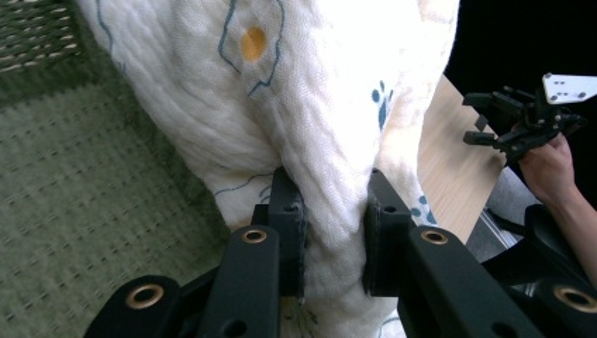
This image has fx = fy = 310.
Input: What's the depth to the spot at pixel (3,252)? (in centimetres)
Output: 21.9
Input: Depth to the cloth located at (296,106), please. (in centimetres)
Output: 7.8
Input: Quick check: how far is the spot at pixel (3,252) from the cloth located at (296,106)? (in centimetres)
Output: 26.6
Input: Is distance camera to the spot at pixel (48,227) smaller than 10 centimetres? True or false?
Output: false
